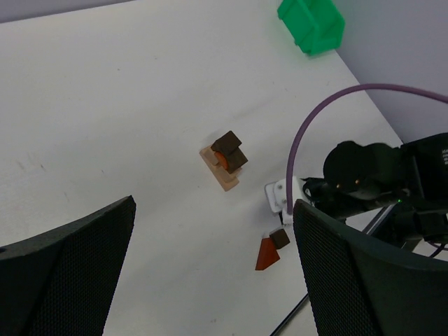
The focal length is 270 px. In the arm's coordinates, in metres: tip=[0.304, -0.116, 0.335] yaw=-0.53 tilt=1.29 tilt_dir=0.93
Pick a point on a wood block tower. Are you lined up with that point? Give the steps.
Wood block tower: at (225, 159)
Going straight down, the gripper lands at: (147, 252)
Gap right in the image ≈ 0.106 m
Gap up in the image ≈ 0.151 m
Image right, in the arm's axes = (cos(yaw), sin(yaw)) = (cos(-0.53), sin(-0.53)) = (0.863, -0.506)
Image up, in the arm's axes = (-sin(yaw), cos(yaw)) = (0.506, 0.863)
Move = gap right * image right + gap up * image up = 0.106 * (0.863, -0.506) + 0.151 * (0.506, 0.863) = (0.168, 0.077) m
Goal = tip + move = (0.304, -0.116) + (0.168, 0.077) = (0.472, -0.039) m
Length of the move = sqrt(0.168^2 + 0.077^2) = 0.185 m
Lined up (within 0.02 m)? 0.185 >= 0.02, so no
